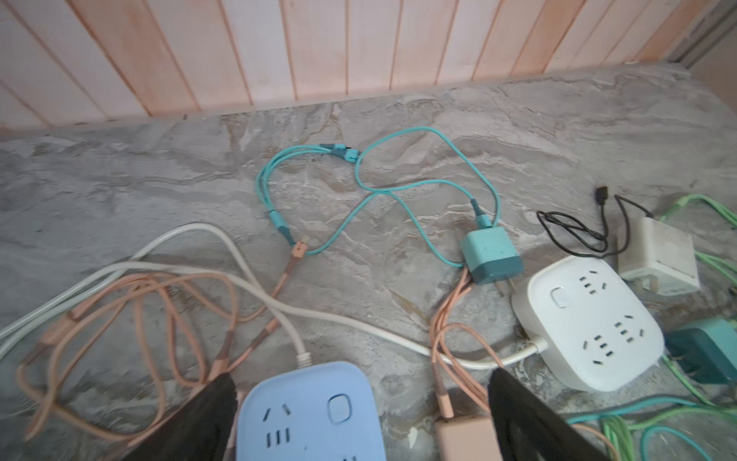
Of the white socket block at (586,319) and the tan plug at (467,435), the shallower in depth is the tan plug.
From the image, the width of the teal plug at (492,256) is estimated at 5 centimetres.
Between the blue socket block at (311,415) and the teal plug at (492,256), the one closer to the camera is the blue socket block.
